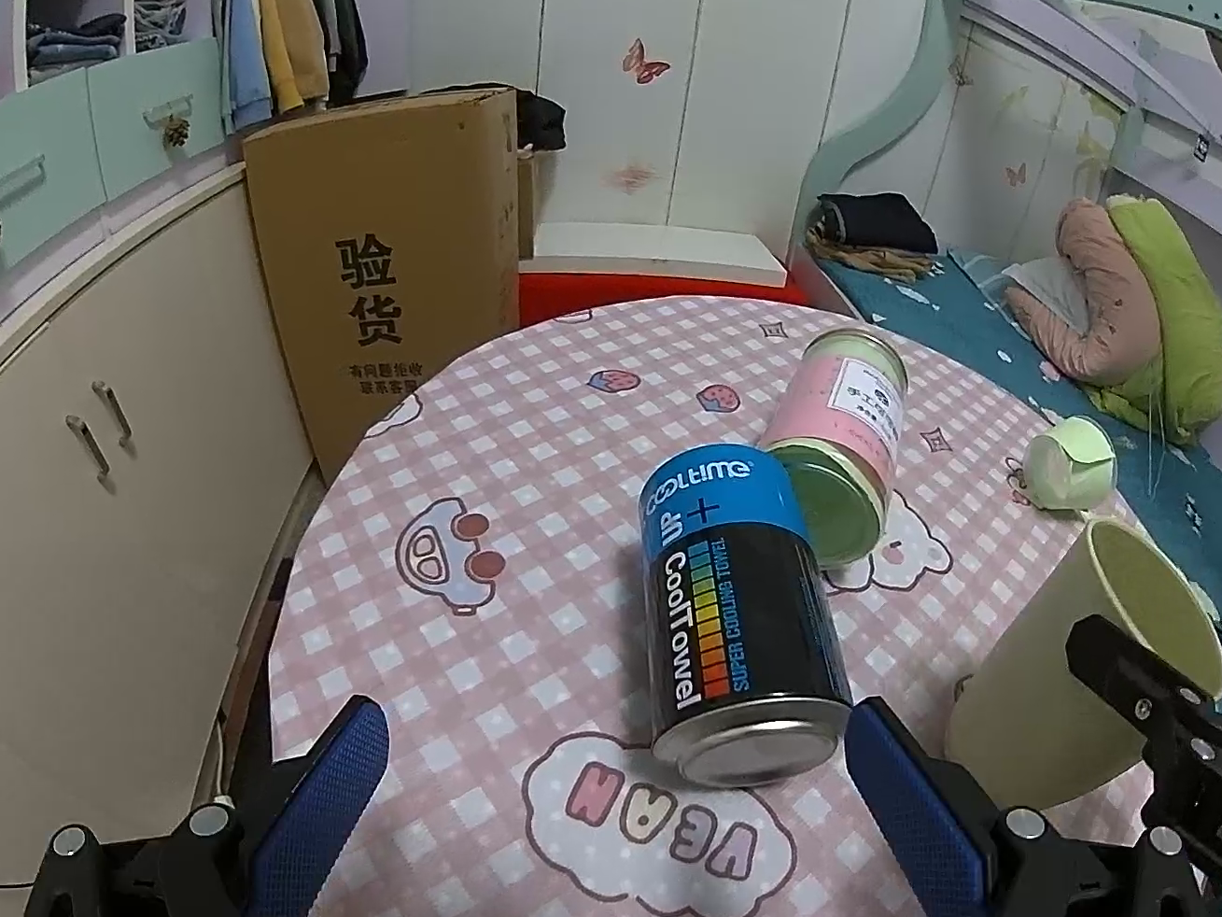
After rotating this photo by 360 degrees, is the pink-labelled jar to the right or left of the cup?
left
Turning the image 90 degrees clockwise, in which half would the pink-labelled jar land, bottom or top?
bottom
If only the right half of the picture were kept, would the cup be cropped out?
no
